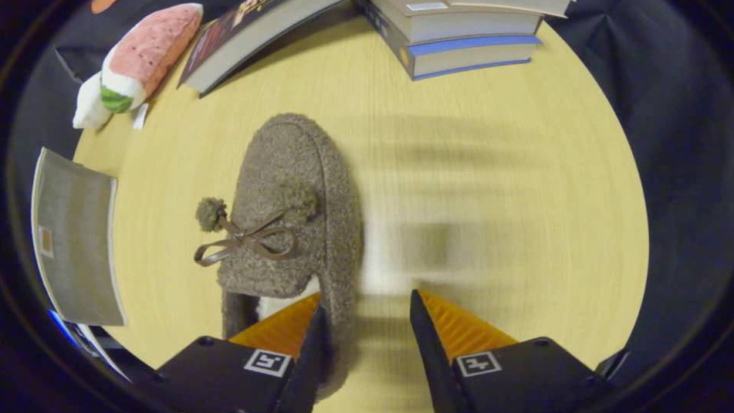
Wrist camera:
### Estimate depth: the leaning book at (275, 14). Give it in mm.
160 mm.

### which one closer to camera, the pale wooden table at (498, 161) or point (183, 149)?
The pale wooden table at (498, 161).

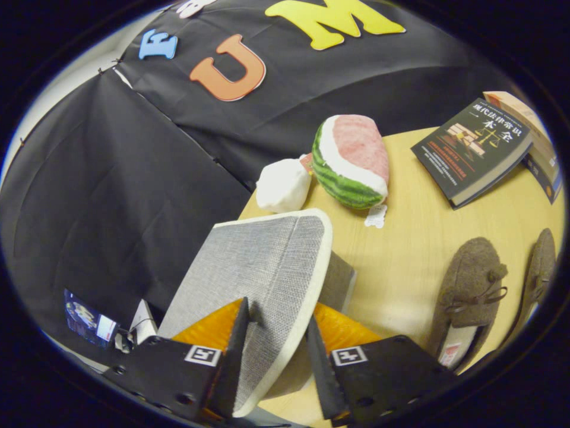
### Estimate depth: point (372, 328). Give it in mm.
191 mm.

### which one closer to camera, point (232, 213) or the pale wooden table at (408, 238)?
The pale wooden table at (408, 238).

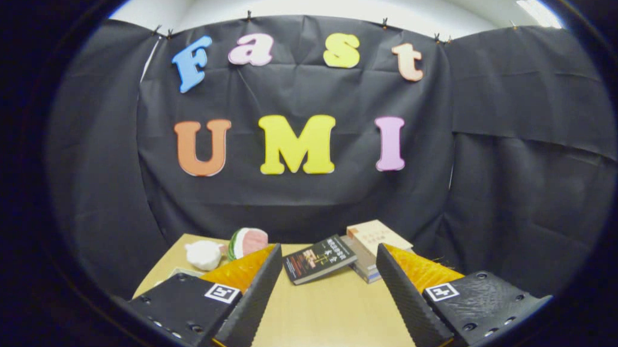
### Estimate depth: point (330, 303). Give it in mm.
488 mm.

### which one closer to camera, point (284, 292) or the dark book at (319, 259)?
Point (284, 292).

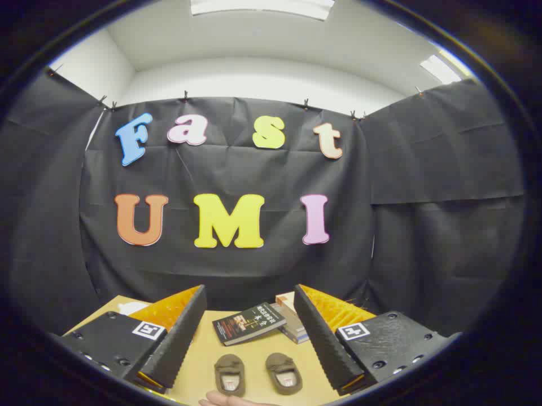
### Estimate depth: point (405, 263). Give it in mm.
755 mm.

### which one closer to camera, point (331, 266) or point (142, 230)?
Point (142, 230).

